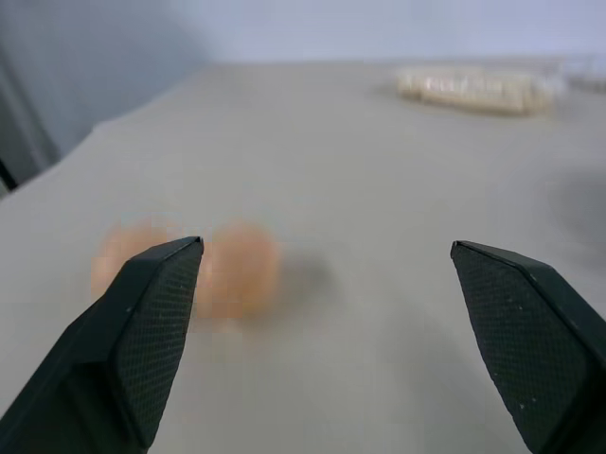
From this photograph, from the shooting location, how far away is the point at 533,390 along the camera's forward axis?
0.068 m

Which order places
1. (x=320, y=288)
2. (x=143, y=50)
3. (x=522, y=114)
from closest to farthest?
(x=320, y=288), (x=522, y=114), (x=143, y=50)

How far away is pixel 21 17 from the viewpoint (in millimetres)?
855

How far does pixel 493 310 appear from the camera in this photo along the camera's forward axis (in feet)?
0.267

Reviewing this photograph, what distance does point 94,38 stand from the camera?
0.844m

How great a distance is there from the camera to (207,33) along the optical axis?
794mm

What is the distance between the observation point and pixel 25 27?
865 millimetres

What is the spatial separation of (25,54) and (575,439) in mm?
1199

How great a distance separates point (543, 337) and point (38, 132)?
1.228 m

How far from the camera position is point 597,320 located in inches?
2.47

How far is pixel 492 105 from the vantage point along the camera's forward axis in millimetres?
419

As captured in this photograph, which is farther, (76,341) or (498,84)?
(498,84)

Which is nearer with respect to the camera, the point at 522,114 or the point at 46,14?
the point at 522,114

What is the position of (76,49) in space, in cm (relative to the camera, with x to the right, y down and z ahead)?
(-53.3, -42.1, 86.5)

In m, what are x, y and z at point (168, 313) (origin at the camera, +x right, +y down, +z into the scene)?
(-0.028, 0.018, 0.076)

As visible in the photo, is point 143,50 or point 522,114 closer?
point 522,114

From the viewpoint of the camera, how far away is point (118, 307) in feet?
0.208

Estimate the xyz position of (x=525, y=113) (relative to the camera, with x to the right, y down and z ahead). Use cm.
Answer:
(24.1, -12.5, 40.0)

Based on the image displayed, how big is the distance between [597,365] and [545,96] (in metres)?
0.417

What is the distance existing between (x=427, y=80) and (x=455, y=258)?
1.447 ft

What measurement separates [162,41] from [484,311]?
3.030ft

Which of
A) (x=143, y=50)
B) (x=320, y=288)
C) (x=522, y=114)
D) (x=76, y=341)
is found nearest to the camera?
(x=76, y=341)
